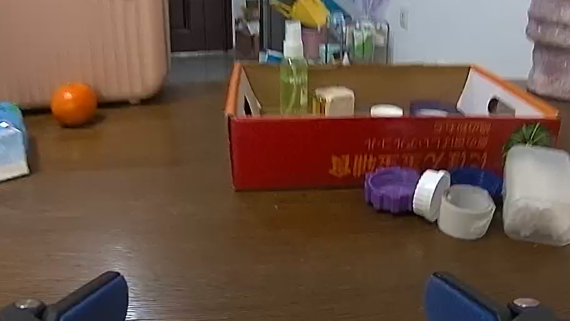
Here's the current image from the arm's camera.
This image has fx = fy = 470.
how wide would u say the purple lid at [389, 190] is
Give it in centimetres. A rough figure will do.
4
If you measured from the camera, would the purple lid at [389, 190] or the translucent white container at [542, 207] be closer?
translucent white container
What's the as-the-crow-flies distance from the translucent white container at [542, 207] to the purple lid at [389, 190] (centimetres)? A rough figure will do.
13
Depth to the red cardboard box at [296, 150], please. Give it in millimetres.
403
